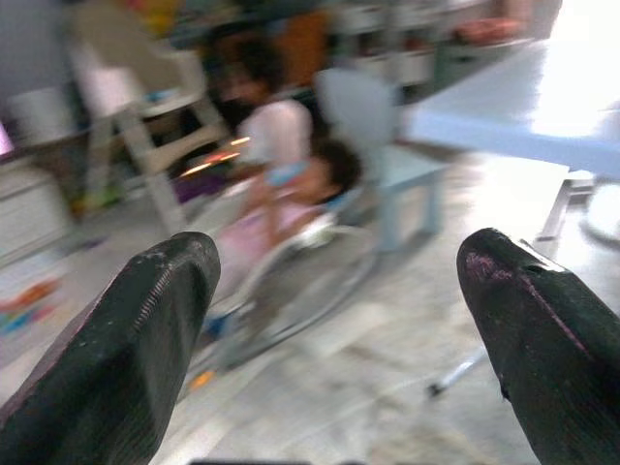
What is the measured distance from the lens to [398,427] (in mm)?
907

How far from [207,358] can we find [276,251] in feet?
1.15

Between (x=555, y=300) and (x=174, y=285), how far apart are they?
0.07m

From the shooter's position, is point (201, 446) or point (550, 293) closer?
point (550, 293)

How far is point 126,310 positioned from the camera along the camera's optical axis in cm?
6.4

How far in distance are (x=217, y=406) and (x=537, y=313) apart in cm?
103.4

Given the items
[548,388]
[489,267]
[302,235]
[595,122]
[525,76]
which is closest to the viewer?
[548,388]

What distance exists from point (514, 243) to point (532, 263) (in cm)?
1.1

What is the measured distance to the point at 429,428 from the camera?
0.90 meters

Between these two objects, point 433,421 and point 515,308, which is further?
point 433,421

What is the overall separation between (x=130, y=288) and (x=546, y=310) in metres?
0.07

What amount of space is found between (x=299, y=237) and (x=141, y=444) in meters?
1.02

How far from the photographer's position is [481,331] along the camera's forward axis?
0.09 metres

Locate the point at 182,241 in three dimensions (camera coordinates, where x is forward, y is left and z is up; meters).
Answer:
(0.091, 0.030, -0.002)

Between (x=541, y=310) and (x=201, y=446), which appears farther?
(x=201, y=446)

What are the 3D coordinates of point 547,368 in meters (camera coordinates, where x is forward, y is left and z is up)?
(0.066, -0.040, -0.023)

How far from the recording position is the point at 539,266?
0.07m

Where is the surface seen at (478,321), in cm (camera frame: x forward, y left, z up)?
(9.3, -3.9, -2.1)

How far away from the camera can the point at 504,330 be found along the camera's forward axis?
79 mm

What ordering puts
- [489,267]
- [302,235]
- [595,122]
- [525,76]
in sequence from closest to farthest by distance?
[489,267] < [595,122] < [525,76] < [302,235]

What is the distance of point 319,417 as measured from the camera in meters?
0.94

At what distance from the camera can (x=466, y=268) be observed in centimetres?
9.9

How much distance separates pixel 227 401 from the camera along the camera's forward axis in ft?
3.22
